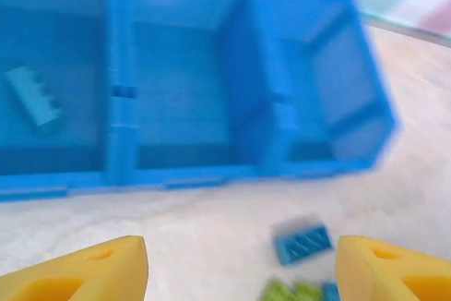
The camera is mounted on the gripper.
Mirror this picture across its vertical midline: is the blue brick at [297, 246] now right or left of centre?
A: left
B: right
A
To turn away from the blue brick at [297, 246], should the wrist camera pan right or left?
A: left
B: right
A
